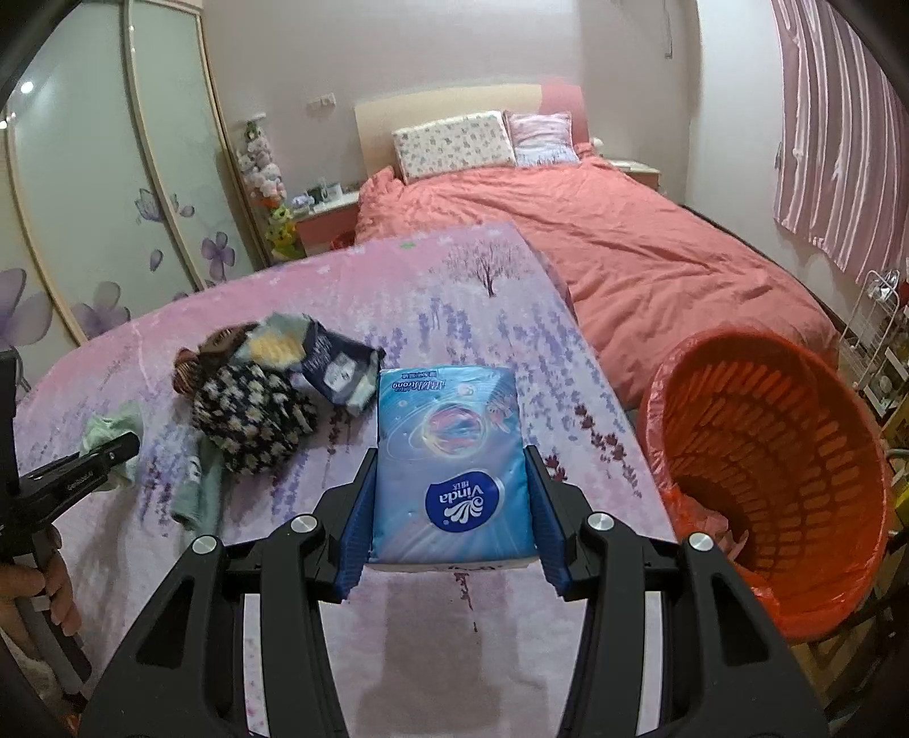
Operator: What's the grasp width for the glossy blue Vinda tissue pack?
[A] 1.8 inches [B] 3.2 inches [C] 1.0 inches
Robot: A
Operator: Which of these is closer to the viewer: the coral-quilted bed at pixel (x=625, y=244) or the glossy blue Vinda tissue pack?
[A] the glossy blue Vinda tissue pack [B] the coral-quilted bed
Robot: A
